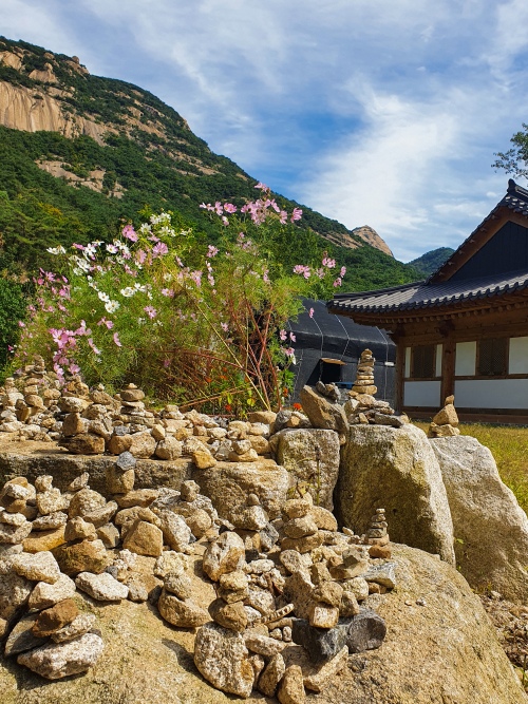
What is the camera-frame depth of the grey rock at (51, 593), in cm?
181.6
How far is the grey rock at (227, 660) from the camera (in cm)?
179.7
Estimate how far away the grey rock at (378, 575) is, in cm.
239.3
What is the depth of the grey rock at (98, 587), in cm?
195.5
